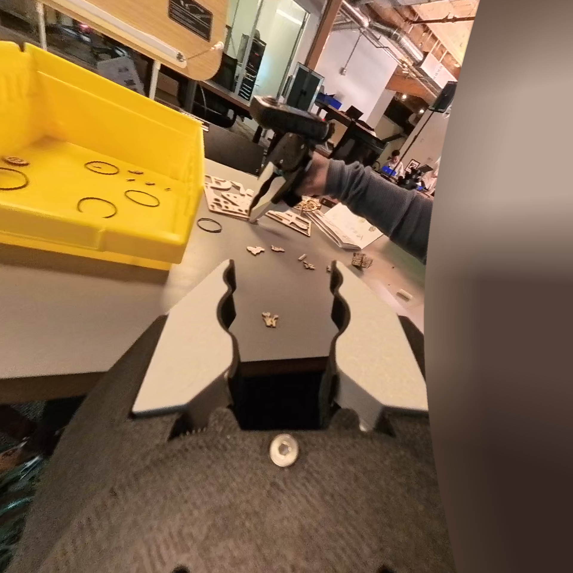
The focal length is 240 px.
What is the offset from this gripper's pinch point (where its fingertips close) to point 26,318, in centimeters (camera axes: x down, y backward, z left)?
(3.7, -1.6, 18.1)

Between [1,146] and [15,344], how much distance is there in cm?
27.2

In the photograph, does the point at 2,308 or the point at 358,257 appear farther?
the point at 358,257

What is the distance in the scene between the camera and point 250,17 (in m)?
4.629

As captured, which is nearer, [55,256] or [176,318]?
[176,318]

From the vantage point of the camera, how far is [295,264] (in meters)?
0.397

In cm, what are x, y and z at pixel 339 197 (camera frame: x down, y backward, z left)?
(-15.6, -42.1, -9.3)

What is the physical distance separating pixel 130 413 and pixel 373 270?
53.4 centimetres

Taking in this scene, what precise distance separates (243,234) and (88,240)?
223 mm

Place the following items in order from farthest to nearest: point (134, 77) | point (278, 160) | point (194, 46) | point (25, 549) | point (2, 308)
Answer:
point (134, 77) → point (194, 46) → point (278, 160) → point (2, 308) → point (25, 549)

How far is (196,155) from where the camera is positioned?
0.311m

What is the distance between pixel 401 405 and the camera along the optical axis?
62 millimetres

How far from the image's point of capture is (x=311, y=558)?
0.123 ft

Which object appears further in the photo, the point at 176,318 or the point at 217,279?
the point at 217,279

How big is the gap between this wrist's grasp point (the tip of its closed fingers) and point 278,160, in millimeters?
304

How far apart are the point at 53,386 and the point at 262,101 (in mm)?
355

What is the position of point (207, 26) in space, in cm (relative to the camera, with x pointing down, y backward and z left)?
(-45.4, -41.9, 13.7)

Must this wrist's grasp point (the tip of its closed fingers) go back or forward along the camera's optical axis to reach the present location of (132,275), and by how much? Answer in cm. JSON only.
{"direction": "forward", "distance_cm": 8.3}

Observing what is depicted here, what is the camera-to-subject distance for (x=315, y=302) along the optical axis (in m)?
0.341

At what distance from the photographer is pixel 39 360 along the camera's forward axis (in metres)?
0.153

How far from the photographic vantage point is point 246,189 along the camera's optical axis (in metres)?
0.567

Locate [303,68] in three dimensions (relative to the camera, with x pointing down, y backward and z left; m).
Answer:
(-1.758, -1.936, -0.136)

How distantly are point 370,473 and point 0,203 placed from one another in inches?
10.30

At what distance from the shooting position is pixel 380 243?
0.733 metres

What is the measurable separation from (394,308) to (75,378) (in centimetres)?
43.7

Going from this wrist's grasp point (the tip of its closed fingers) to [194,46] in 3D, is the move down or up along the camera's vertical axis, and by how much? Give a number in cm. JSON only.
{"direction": "up", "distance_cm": 40.4}

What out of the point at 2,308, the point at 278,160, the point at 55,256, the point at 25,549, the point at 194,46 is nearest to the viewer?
the point at 25,549
